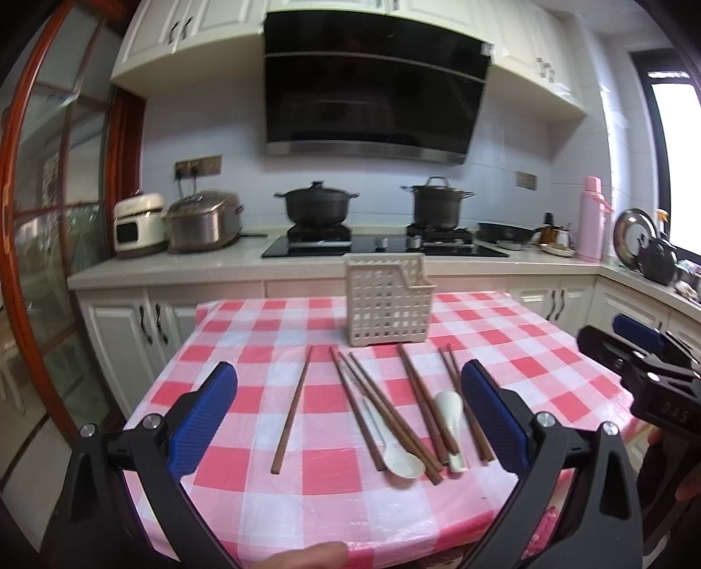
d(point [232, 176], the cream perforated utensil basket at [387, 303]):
104.8 cm
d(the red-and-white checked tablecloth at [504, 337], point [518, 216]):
121.6 cm
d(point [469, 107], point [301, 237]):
92.3 cm
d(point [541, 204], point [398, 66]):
119.8 cm
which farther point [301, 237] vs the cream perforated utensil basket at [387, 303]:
point [301, 237]
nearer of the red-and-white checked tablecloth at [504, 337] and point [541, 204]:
the red-and-white checked tablecloth at [504, 337]
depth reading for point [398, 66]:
77.4 cm
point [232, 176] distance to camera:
110.3 cm
